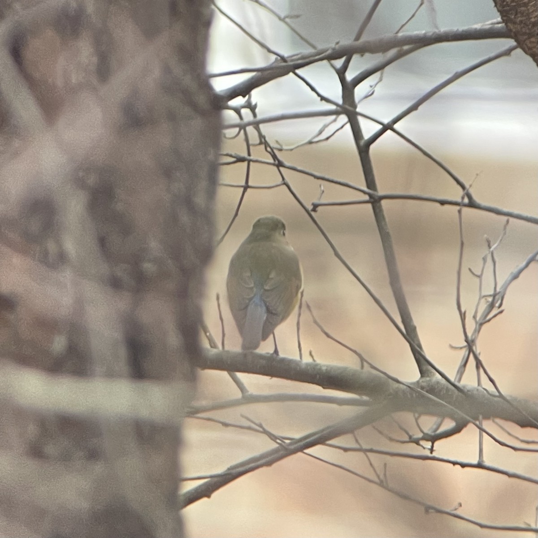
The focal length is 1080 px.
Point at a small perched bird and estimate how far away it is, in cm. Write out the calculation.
Pixel: (263, 281)
Edges: (253, 349), (272, 217)
Span in pixels = sqrt((272 - 253)^2 + (349 - 217)^2) = 133 px
Physical span: about 14.1 cm
Depth = focal length * physical span / span in pixels = 1080 * 14.1 / 133 = 114.5 cm
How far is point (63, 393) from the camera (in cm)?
66.2
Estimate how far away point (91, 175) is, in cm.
67.0
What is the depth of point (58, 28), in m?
0.666
